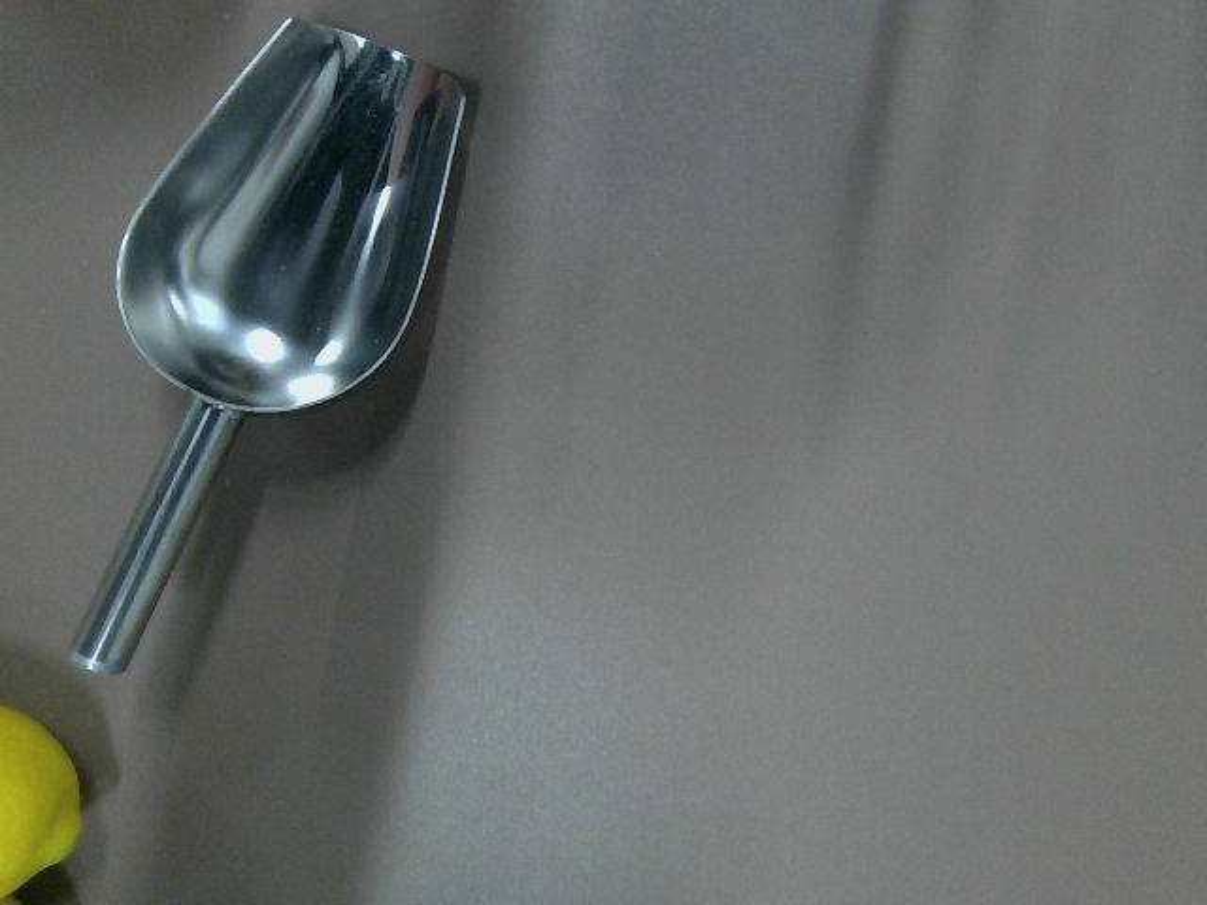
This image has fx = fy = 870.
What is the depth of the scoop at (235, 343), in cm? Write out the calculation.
True span ~ 8.1 cm
Edges: (120, 252), (312, 404)
Span in the image = sqrt((312 - 120)**2 + (404 - 252)**2) = 245 px
Depth = focal length * true span / span in the image = 870 * 8.1 / 245 = 28.8 cm
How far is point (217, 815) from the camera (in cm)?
33.9
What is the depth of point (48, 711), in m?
0.336
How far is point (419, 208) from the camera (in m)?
0.311
